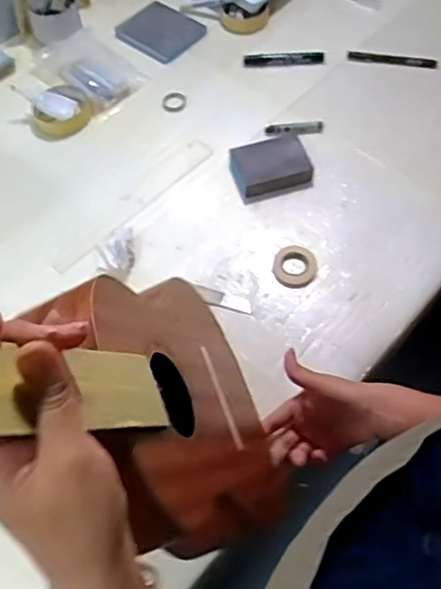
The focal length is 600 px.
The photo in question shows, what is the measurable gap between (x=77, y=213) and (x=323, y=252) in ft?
1.05

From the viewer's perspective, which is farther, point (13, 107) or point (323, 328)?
point (13, 107)

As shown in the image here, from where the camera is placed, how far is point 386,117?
855 millimetres

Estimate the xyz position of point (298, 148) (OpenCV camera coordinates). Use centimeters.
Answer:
(10.3, -19.1, 77.6)

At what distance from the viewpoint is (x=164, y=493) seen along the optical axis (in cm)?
35.4

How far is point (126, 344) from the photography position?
1.291 feet

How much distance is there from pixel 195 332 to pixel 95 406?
25.2 centimetres

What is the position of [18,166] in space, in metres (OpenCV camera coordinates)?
(-0.268, -0.169, 0.795)

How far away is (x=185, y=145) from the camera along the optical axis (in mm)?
833

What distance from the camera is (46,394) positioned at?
257 mm

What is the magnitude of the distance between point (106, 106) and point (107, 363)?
24.56 inches

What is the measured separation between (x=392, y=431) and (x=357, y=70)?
54.2 centimetres

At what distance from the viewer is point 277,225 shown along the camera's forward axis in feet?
2.49

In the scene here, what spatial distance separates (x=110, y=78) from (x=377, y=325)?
1.772 ft

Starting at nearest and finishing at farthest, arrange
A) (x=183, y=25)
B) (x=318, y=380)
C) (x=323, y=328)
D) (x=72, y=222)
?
(x=318, y=380) < (x=323, y=328) < (x=72, y=222) < (x=183, y=25)

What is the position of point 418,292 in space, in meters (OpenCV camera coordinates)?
(0.240, -0.002, 0.719)

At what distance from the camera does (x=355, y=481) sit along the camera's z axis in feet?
1.14

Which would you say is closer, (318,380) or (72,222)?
(318,380)

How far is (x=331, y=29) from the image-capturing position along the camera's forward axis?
94.1 centimetres

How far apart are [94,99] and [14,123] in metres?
0.12

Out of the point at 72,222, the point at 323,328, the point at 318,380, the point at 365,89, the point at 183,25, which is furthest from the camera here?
the point at 183,25

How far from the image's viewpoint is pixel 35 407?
0.850 ft

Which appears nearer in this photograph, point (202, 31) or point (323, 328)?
point (323, 328)
